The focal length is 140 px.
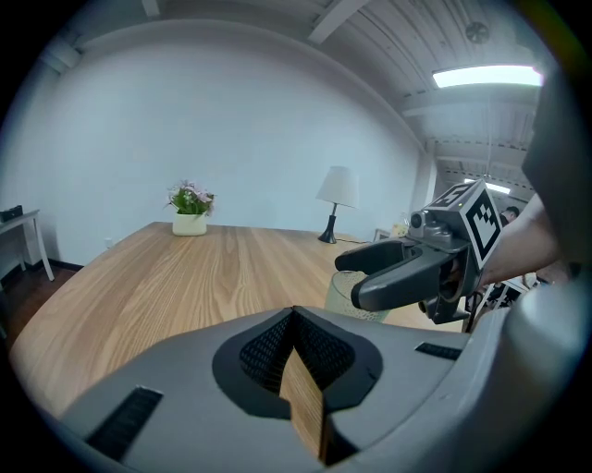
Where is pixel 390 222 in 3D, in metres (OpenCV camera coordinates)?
(1.550, -0.204, 1.999)

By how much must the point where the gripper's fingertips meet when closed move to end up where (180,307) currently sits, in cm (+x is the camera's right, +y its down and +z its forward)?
(-18.9, 6.2, 5.9)

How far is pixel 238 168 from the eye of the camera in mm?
1001

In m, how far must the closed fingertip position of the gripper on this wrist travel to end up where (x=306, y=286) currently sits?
0.194

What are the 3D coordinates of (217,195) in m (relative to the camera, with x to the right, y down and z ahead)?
(-0.610, -0.312, 1.001)

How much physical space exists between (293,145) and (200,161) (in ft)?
2.543

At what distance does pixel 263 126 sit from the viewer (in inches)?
37.51

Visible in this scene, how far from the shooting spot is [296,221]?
135.1cm

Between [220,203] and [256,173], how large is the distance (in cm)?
38.3

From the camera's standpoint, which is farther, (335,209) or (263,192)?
(263,192)

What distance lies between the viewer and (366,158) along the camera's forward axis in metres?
1.417

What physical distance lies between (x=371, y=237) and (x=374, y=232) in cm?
9.2

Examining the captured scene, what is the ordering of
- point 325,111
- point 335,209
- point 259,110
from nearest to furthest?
point 335,209, point 259,110, point 325,111

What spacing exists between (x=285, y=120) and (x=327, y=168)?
595 mm

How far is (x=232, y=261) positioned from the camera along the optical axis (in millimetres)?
331

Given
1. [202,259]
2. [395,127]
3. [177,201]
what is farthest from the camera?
[395,127]

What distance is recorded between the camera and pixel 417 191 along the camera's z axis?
81.39 inches

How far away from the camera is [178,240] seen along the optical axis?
0.362 metres

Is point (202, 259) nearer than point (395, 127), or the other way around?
point (202, 259)

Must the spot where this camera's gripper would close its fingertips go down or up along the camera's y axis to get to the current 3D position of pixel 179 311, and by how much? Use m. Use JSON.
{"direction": "down", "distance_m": 0.065}

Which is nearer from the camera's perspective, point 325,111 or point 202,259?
point 202,259

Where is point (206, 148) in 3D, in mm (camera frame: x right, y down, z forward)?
(-674, -662, 859)

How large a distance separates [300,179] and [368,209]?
3.386ft

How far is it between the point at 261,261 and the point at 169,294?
22.2 centimetres

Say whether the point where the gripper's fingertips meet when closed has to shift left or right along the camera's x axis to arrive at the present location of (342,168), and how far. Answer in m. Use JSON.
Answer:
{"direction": "right", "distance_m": 0.185}

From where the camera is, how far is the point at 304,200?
1.308 m

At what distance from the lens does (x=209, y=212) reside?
43.7 centimetres
